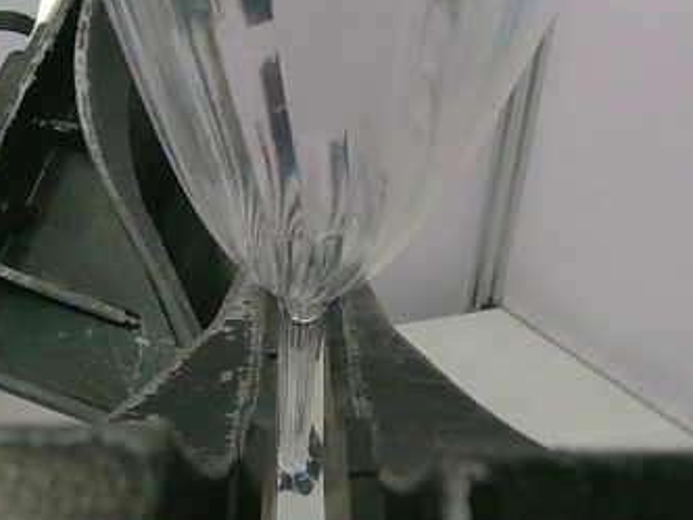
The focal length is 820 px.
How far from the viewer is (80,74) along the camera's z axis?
0.645 ft

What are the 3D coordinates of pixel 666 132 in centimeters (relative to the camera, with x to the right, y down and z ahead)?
(31.8, -12.7, 81.1)

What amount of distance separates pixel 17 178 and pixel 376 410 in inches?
5.94

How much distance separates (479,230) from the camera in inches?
40.59

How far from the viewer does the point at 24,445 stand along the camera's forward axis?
0.116ft

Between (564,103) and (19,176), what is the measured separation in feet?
2.635

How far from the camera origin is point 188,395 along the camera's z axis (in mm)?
87

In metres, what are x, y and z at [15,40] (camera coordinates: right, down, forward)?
(-0.282, -0.186, 0.668)

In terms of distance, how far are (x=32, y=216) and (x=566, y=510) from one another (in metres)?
0.193

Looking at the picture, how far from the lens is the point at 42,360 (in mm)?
190

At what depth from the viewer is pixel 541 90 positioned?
94.7 centimetres

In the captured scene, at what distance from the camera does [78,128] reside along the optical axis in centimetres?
20.4

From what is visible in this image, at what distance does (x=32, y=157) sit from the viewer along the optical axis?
20.5cm

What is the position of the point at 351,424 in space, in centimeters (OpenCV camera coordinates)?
(0.0, 1.6, 8.2)

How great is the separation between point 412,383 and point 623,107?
0.829 meters

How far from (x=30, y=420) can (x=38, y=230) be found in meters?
0.539

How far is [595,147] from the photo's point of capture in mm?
889

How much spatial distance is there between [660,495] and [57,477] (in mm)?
25

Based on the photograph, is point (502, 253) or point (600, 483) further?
point (502, 253)
